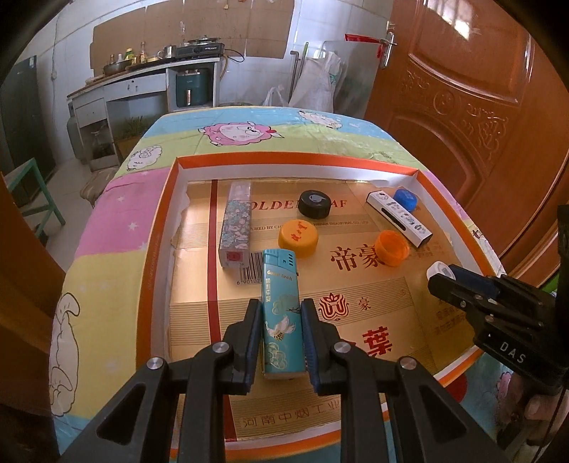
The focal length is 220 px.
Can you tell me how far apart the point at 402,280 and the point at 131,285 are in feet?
0.688

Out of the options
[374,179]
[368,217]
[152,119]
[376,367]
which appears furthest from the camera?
[152,119]

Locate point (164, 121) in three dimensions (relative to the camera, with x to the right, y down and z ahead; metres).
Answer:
(-0.237, -0.255, 0.337)

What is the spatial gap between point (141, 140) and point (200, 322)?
33.9 cm

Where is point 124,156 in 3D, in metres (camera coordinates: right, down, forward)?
(-1.242, -0.720, 1.265)

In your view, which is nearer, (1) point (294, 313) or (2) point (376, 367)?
(2) point (376, 367)

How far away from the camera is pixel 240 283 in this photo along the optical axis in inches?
5.50

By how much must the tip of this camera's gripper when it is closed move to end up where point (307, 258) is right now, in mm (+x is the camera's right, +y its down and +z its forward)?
(18, -28, 29)

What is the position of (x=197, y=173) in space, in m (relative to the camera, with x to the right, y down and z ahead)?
(-0.085, -0.075, 0.197)

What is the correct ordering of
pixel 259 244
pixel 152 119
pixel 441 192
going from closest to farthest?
pixel 259 244 < pixel 441 192 < pixel 152 119

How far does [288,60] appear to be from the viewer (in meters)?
1.327

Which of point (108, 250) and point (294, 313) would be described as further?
point (108, 250)

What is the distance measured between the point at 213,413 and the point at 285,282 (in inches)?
3.49

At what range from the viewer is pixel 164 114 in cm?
126.3

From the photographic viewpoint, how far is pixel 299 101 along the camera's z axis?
1168 mm

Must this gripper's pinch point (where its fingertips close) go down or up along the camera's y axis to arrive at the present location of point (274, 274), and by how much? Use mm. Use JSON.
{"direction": "up", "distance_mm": 19}

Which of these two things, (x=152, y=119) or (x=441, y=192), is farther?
(x=152, y=119)

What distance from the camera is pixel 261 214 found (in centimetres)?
18.7

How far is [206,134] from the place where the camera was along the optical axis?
0.964 feet

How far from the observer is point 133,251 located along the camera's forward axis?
145 millimetres

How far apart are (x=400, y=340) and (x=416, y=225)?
0.115 meters

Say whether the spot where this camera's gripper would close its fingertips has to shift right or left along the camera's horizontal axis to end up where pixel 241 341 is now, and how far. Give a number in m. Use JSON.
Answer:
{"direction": "left", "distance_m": 0.017}

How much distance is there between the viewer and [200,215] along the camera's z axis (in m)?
0.178

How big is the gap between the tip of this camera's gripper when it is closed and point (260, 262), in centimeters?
3.7

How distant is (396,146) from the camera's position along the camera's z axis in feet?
1.285

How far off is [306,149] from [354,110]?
4.237ft

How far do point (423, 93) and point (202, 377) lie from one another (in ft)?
2.892
